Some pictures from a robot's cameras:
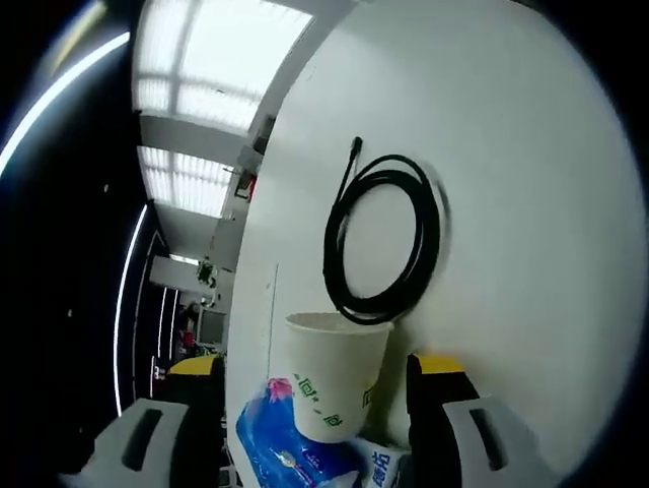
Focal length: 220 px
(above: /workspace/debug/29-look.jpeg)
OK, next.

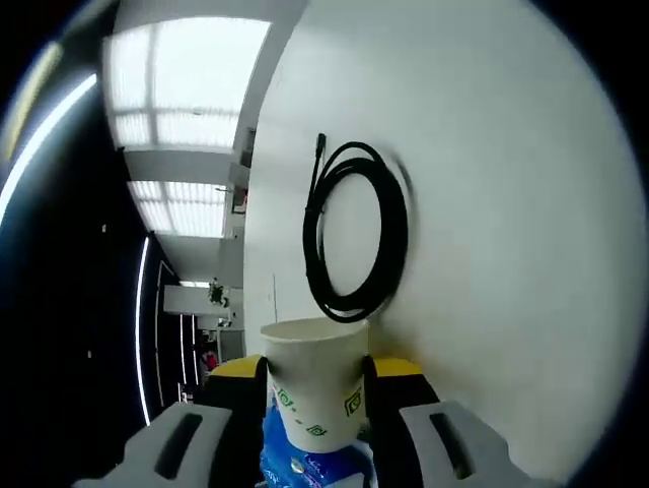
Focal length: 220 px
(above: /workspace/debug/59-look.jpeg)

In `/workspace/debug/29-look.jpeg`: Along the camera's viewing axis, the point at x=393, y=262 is 15.7cm out.
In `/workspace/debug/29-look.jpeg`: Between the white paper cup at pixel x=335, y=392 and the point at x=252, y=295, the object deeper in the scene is the point at x=252, y=295.
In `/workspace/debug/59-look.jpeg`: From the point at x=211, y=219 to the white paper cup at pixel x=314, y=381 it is 442.1cm.
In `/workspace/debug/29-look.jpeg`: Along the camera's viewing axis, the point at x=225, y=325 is 224.8cm out.
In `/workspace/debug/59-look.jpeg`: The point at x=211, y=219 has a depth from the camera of 386.6cm.
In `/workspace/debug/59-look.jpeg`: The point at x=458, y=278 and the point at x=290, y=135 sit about 40.6cm from each other.
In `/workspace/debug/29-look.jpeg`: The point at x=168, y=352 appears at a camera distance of 427.7cm.
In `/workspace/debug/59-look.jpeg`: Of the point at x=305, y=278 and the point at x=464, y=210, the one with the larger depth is the point at x=305, y=278.
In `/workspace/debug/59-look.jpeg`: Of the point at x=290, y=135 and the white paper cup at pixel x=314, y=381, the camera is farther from the point at x=290, y=135.
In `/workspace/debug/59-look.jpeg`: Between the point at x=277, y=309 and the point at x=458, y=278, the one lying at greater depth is the point at x=277, y=309.
